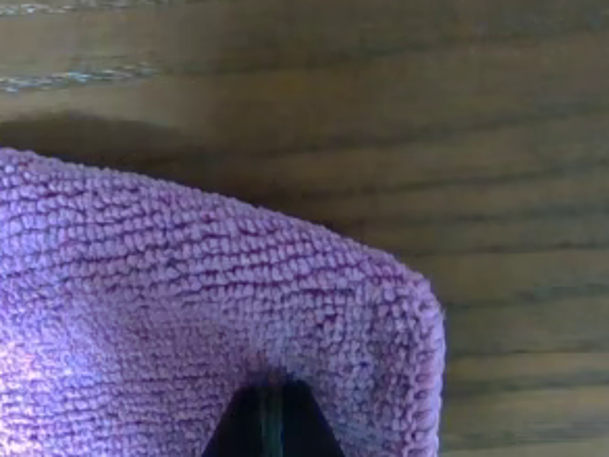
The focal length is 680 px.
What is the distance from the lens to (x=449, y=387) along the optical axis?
0.328 ft

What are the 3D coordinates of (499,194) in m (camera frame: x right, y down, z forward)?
(0.027, -0.005, 0.095)

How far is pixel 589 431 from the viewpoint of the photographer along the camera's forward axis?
0.335 ft

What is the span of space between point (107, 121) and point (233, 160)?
0.71 inches

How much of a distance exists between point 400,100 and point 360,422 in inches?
1.75

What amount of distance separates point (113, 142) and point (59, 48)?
1.4 centimetres

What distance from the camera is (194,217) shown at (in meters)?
0.087

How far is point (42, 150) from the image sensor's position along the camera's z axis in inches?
3.53

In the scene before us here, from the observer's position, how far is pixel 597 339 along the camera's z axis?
0.100 m

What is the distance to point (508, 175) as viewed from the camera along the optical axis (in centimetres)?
9.4

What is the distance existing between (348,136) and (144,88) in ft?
0.093

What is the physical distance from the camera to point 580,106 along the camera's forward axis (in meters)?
0.093

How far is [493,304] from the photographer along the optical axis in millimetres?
98

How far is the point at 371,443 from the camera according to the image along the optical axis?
9.5 centimetres

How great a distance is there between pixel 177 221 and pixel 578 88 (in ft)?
0.186

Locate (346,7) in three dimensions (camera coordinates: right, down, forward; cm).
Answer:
(0.5, -2.9, 8.9)

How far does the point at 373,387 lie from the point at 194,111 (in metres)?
0.045

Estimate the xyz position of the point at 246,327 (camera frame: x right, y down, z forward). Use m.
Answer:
(-0.008, 0.013, 0.091)
